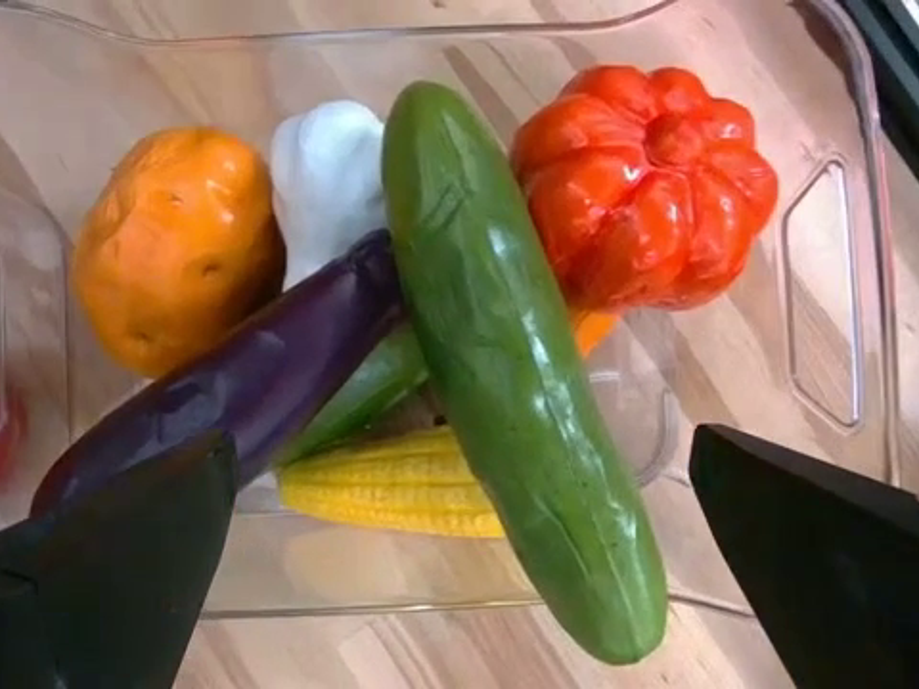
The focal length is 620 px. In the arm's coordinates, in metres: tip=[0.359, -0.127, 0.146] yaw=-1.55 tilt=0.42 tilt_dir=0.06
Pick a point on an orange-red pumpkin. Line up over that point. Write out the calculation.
Orange-red pumpkin: pixel (646, 182)
Going straight down, the gripper lands at: (459, 430)
Offset right in the image ≈ 0.052 m
Offset up in the image ≈ 0.069 m
Image right, in the arm's axes = (cos(yaw), sin(yaw)) = (cos(-1.55), sin(-1.55)) = (0.021, -1.000)
Image up, in the arm's axes = (-sin(yaw), cos(yaw)) = (1.000, 0.021)
Move = offset right · image right + offset up · image up = 0.052 · (0.021, -1.000) + 0.069 · (1.000, 0.021) = (0.070, -0.051) m
New position = tip + move = (0.359, -0.127) + (0.070, -0.051) = (0.429, -0.178) m
Distance to move = √(0.070² + (-0.051)²) = 0.087 m
Lined up before the move (within 0.02 m)? 0.087 ≥ 0.02, so no
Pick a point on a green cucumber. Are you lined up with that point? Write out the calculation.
Green cucumber: pixel (512, 364)
Going straight down, the gripper lands at: (459, 430)
Offset right in the image ≈ 0.013 m
Offset up in the image ≈ 0.018 m
Image right, in the arm's axes = (cos(yaw), sin(yaw)) = (cos(-1.55), sin(-1.55)) = (0.021, -1.000)
Image up, in the arm's axes = (-sin(yaw), cos(yaw)) = (1.000, 0.021)
Move = offset right · image right + offset up · image up = 0.013 · (0.021, -1.000) + 0.018 · (1.000, 0.021) = (0.018, -0.013) m
New position = tip + move = (0.359, -0.127) + (0.018, -0.013) = (0.377, -0.140) m
Distance to move = √(0.018² + (-0.013)²) = 0.022 m
Lined up (within 0.02 m)? 0.022 ≥ 0.02, so no
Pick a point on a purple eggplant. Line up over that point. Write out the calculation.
Purple eggplant: pixel (244, 391)
Going straight down, the gripper lands at: (459, 430)
Offset right in the image ≈ -0.062 m
Offset up in the image ≈ 0.010 m
Image right, in the arm's axes = (cos(yaw), sin(yaw)) = (cos(-1.55), sin(-1.55)) = (0.021, -1.000)
Image up, in the arm's axes = (-sin(yaw), cos(yaw)) = (1.000, 0.021)
Move = offset right · image right + offset up · image up = -0.062 · (0.021, -1.000) + 0.010 · (1.000, 0.021) = (0.009, 0.062) m
New position = tip + move = (0.359, -0.127) + (0.009, 0.062) = (0.368, -0.065) m
Distance to move = √(0.009² + 0.062²) = 0.063 m
Lined up before the move (within 0.02 m)? 0.063 ≥ 0.02, so no
